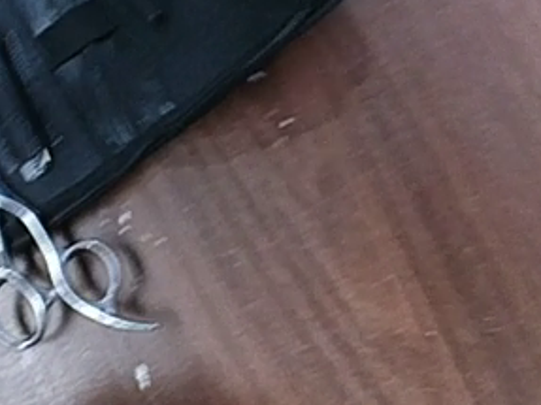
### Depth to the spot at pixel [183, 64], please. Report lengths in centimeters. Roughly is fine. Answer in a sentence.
From the viewpoint of this photo, the spot at pixel [183, 64] is 24 cm away.

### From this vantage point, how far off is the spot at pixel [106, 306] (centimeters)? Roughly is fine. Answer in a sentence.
Seen from the camera, the spot at pixel [106, 306] lies at a depth of 24 cm.

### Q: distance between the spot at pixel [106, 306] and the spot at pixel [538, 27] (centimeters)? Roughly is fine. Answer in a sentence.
Taking depth into account, the spot at pixel [106, 306] and the spot at pixel [538, 27] are 21 cm apart.

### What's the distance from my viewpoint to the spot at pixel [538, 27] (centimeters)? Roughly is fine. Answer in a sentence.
From the viewpoint of this photo, the spot at pixel [538, 27] is 25 cm away.

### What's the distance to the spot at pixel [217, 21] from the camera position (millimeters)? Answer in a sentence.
Seen from the camera, the spot at pixel [217, 21] lies at a depth of 230 mm.

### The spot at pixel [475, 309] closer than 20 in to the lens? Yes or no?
yes

